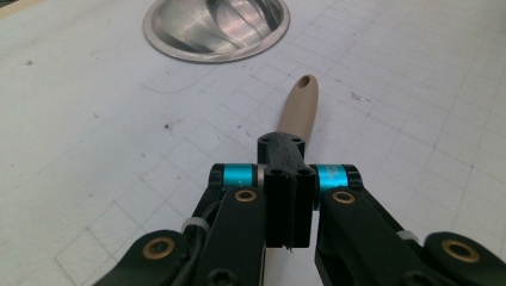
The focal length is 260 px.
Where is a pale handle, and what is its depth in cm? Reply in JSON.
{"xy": [300, 110], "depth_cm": 16.7}
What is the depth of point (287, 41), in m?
0.244
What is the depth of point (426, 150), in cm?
17.6
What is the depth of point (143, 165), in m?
0.171
